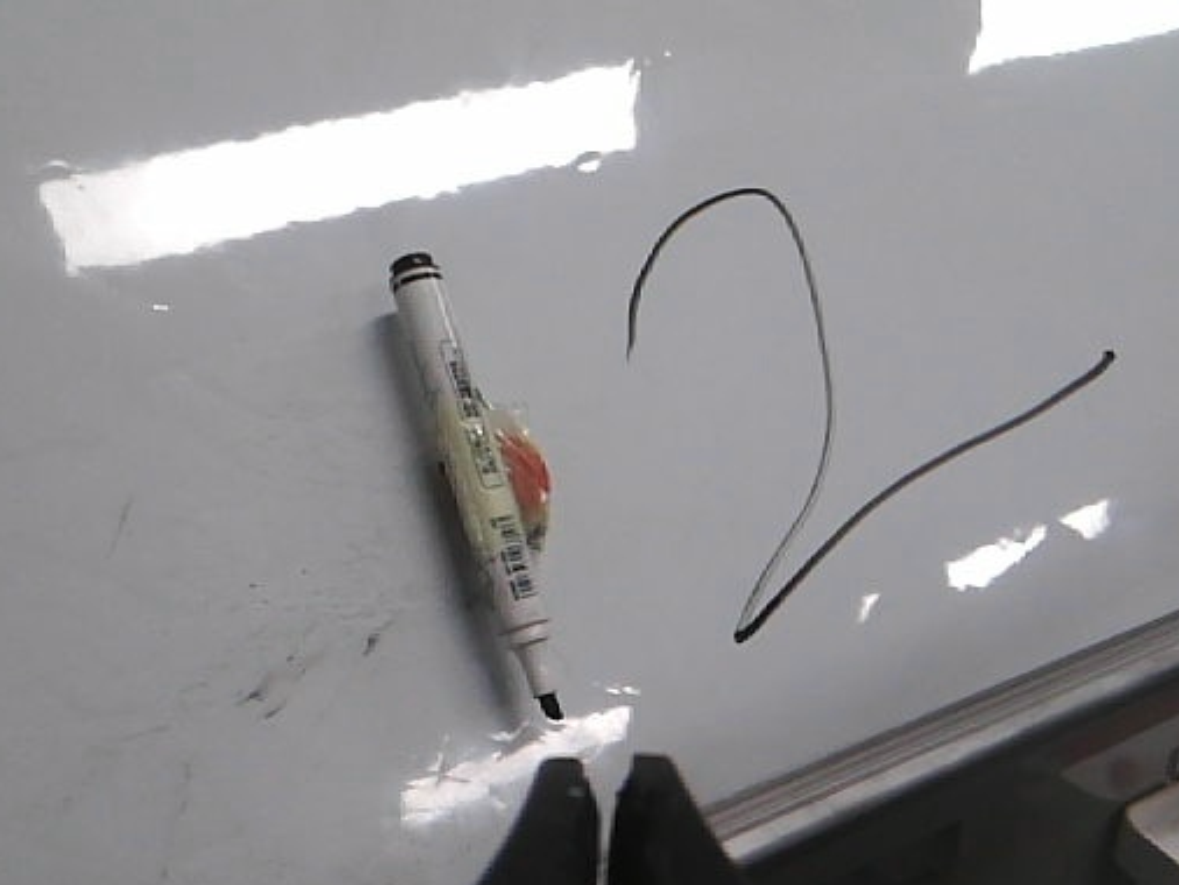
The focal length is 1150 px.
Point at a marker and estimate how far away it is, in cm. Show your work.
Position in the image: (467, 436)
Opposite edges: (409, 254), (552, 719)
Size in pixels = √((552 − 409)² + (719 − 254)²) = 486 px
Real size ≈ 13.6 cm
Depth = focal length × real size ÷ size in pixels = 1150 × 13.6 ÷ 486 = 32.2 cm
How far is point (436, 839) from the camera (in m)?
0.308
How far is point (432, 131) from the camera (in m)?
0.358
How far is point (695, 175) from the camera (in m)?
0.391
